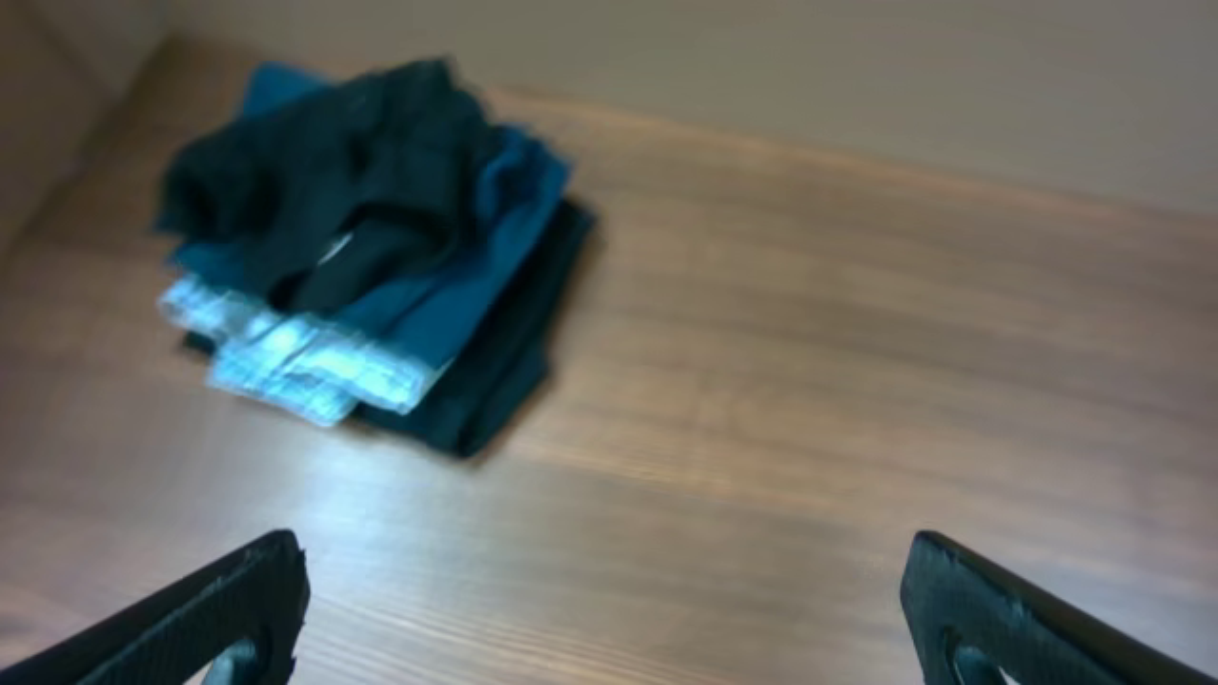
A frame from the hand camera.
[request] Quick check: width of the black garment at (356, 162)?
[reply] 21 cm or so.
[request] Depth of the blue cloth at (421, 313) from the viewer?
[reply] Looks like 44 cm.
